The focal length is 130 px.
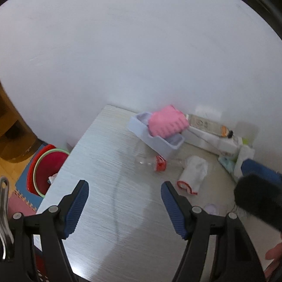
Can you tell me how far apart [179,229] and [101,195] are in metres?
0.187

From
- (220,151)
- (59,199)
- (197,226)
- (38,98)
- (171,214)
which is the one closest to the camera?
(197,226)

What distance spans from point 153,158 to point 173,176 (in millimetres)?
54

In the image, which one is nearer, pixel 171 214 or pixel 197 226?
pixel 197 226

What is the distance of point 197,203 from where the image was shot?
222 millimetres

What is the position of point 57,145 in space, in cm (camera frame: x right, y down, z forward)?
(-63.2, 3.0, 87.1)

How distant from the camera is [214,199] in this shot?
0.753 ft

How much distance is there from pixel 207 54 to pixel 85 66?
0.896ft

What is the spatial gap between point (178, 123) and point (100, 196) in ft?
0.671

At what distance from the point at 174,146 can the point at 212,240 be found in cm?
21.0

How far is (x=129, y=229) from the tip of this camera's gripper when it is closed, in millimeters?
124

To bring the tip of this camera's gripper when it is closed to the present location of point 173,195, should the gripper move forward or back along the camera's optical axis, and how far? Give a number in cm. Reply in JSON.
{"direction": "back", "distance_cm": 4.3}

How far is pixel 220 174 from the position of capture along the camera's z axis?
265mm

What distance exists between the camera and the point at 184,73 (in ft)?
0.738

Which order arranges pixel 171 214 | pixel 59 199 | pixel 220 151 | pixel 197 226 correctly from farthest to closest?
pixel 220 151 → pixel 59 199 → pixel 171 214 → pixel 197 226

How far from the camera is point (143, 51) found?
0.214 metres

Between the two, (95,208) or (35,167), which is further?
(35,167)

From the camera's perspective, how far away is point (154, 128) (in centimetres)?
26.8

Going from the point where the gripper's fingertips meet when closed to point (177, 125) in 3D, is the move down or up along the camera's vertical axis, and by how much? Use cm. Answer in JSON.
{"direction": "up", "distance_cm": 7.2}

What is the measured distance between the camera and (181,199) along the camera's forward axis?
8.0cm

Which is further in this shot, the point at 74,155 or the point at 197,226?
the point at 74,155

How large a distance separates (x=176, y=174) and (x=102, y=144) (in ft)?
0.551

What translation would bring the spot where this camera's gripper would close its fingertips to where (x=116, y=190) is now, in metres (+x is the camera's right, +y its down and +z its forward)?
(-0.028, 0.047, 0.098)

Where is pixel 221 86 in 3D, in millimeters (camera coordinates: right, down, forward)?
(163, -108, 213)

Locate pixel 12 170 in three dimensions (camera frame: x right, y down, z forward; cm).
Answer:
(-129.5, 28.4, 84.5)

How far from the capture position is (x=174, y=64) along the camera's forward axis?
217 millimetres

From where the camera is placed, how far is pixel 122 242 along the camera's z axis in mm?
174
